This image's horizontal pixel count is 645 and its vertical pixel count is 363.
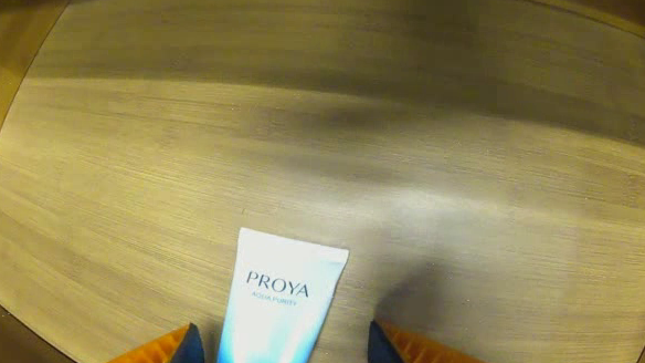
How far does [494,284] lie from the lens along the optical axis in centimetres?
14.5

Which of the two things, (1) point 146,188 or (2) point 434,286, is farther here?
(1) point 146,188

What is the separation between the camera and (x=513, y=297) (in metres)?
0.143

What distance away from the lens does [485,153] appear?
15.8 centimetres

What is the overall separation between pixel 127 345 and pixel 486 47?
273 mm

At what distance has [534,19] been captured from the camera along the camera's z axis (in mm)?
170

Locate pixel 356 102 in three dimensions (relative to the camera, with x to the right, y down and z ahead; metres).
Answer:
(0.017, -0.044, 0.173)

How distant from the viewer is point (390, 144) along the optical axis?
0.544 ft

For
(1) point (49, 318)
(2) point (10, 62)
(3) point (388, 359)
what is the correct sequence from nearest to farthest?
(3) point (388, 359) → (1) point (49, 318) → (2) point (10, 62)

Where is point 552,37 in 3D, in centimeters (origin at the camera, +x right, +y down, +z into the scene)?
(14.0, -9.6, 16.6)

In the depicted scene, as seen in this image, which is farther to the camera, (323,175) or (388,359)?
(323,175)

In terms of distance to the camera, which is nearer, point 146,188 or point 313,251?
point 313,251

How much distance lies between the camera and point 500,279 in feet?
0.477

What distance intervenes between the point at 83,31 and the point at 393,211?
0.918 ft

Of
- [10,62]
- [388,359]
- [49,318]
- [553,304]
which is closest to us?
[388,359]

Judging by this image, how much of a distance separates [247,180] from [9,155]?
0.210 m

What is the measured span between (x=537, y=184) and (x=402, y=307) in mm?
91

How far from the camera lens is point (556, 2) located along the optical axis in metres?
0.162

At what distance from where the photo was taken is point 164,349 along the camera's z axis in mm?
116

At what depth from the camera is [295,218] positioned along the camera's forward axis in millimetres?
164

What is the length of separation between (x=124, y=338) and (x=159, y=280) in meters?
0.050

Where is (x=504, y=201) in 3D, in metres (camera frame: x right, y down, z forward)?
(0.084, 0.011, 0.153)

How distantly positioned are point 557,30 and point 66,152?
325mm
